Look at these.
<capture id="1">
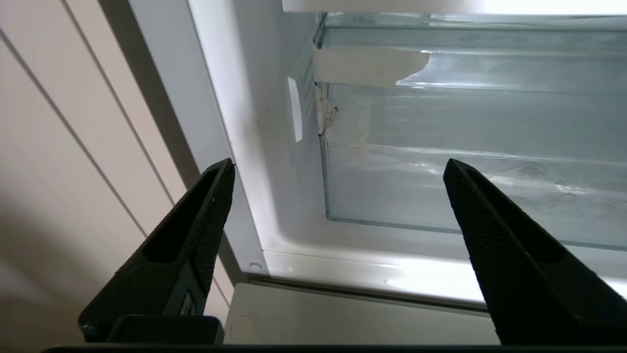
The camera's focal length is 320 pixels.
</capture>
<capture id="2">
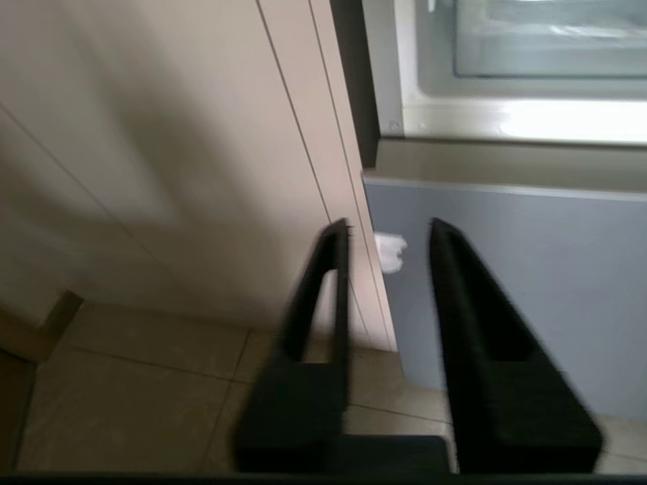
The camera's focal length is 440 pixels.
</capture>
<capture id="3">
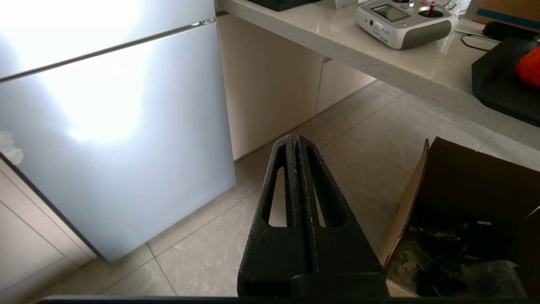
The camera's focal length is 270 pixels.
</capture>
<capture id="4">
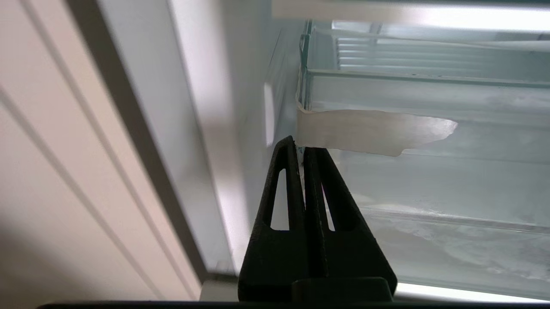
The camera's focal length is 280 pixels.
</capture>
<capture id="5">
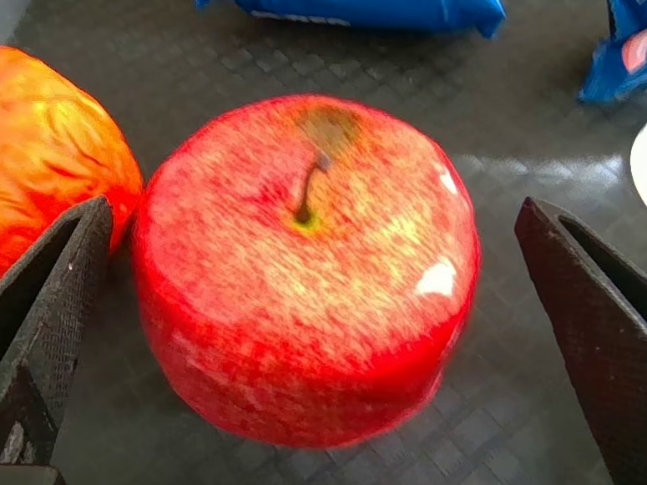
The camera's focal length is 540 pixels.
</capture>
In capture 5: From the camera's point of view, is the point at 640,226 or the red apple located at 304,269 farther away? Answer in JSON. {"result": "point at 640,226"}
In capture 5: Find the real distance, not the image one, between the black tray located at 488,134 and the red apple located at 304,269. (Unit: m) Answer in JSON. {"result_m": 0.134}
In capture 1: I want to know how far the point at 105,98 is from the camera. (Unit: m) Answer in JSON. {"result_m": 0.202}
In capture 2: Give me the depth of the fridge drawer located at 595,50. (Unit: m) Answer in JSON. {"result_m": 0.374}
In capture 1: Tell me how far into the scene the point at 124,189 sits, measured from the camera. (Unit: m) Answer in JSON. {"result_m": 0.262}
